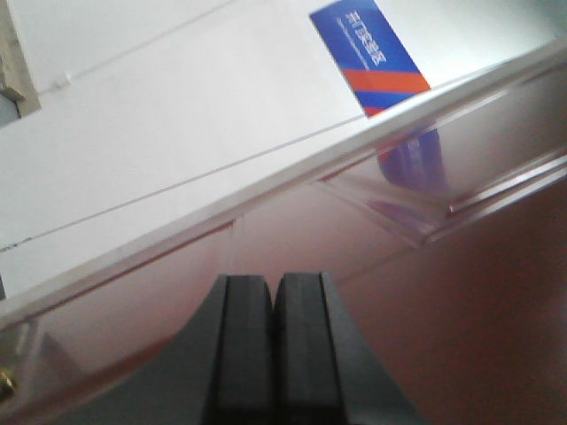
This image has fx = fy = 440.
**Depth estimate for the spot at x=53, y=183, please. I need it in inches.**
80.2 inches

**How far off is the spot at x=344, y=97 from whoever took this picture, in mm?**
1890 millimeters

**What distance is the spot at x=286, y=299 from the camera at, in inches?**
4.2 inches

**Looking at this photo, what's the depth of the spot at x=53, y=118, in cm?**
201.8 centimeters

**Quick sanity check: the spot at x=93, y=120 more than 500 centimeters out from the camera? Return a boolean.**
false

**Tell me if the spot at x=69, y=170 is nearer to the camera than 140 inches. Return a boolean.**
true

